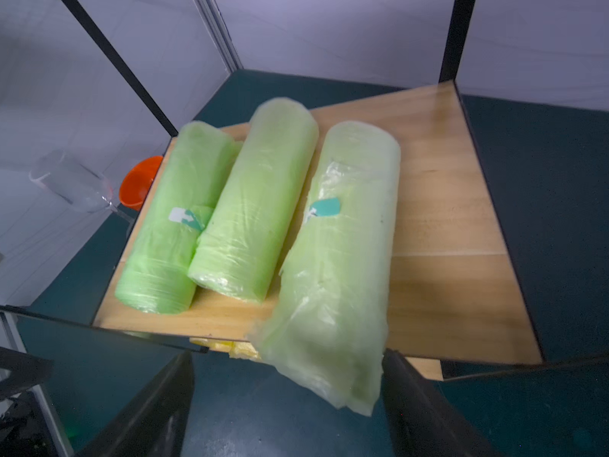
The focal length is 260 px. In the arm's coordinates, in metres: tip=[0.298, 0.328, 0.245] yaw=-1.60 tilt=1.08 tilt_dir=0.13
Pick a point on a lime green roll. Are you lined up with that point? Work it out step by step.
Lime green roll: at (321, 338)
Spot straight below the gripper: (294, 377)
Offset right in the image: about 0.014 m
Offset up in the image: about 0.013 m
Image right, in the arm's axes = (cos(yaw), sin(yaw)) = (cos(-1.60), sin(-1.60)) = (-0.029, -1.000)
Image up, in the arm's axes = (-sin(yaw), cos(yaw)) = (1.000, -0.029)
Move = offset right * image right + offset up * image up = 0.014 * (-0.029, -1.000) + 0.013 * (1.000, -0.029) = (0.013, -0.014) m
New position = tip + move = (0.298, 0.328) + (0.013, -0.014) = (0.311, 0.314) m
Distance to move = sqrt(0.013^2 + (-0.014)^2) = 0.019 m
Lined up (within 0.02 m)? 0.019 < 0.02, so yes
